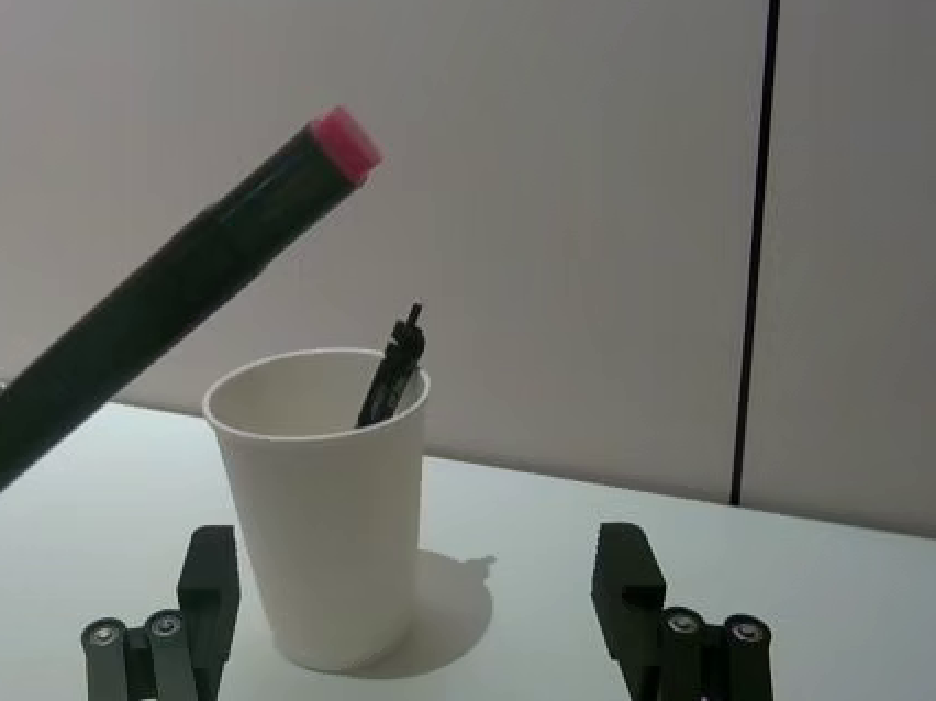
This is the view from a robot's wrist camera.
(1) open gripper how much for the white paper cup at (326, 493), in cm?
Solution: Around 6.9 cm
